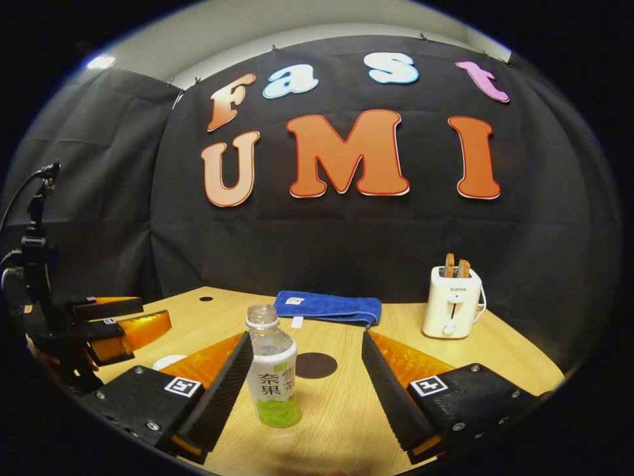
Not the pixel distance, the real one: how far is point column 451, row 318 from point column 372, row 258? Around 285 mm.
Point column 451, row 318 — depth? Around 337 mm.
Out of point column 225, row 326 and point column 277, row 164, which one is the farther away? Point column 277, row 164.
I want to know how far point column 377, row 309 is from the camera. Around 501 mm.
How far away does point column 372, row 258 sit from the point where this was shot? Around 566 mm.
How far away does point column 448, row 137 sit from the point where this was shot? Around 444 mm.
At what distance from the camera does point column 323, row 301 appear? Around 571 mm.
